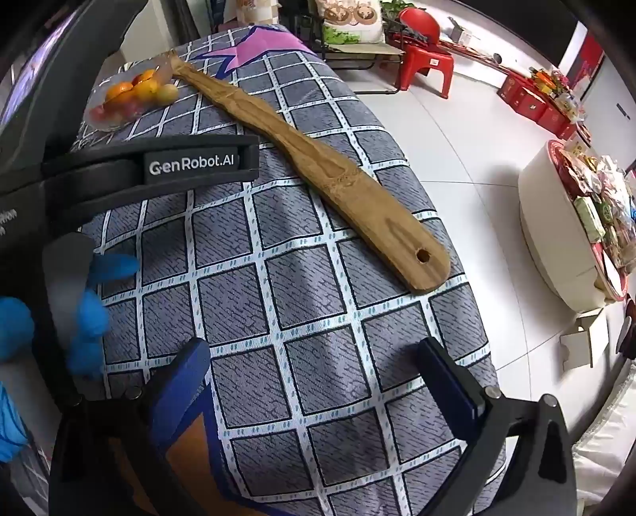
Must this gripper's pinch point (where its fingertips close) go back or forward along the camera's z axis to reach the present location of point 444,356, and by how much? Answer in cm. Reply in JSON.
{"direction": "back", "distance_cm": 4.3}

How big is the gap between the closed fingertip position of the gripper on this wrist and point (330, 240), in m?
0.056

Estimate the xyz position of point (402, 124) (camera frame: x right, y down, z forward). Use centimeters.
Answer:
(42.6, -68.9, 94.3)

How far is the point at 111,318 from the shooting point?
0.403 feet

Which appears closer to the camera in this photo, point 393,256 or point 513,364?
point 393,256

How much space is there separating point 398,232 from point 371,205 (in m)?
0.023

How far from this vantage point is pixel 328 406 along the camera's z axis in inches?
4.37

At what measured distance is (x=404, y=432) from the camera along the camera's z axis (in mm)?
105

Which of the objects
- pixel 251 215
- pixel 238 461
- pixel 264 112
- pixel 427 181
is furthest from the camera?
pixel 427 181

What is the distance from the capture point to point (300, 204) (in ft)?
0.489

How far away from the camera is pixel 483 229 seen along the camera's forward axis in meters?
0.761

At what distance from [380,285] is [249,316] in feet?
0.240

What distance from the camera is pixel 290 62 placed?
225mm

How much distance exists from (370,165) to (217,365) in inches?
6.41

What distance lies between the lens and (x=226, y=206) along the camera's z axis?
14.9cm

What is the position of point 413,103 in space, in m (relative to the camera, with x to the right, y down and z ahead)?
(0.557, -0.921, 1.018)

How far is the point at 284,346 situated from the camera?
0.121 meters

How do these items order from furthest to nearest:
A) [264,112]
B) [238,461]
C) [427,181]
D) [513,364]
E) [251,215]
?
[427,181] → [513,364] → [264,112] → [251,215] → [238,461]

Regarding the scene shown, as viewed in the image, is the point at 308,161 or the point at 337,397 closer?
the point at 337,397

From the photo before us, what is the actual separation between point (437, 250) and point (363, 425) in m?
0.108

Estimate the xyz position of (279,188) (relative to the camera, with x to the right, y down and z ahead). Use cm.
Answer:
(-2.2, -5.4, 15.3)

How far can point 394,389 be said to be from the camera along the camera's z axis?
0.113 metres

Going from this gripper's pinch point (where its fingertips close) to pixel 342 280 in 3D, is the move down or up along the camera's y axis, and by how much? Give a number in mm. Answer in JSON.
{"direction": "up", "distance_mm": 32}

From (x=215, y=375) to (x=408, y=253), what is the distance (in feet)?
0.416

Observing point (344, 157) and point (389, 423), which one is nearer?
point (389, 423)

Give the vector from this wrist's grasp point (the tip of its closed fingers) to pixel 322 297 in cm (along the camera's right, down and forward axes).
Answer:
(0.4, -2.2, 0.0)

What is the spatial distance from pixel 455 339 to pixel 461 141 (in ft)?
4.086
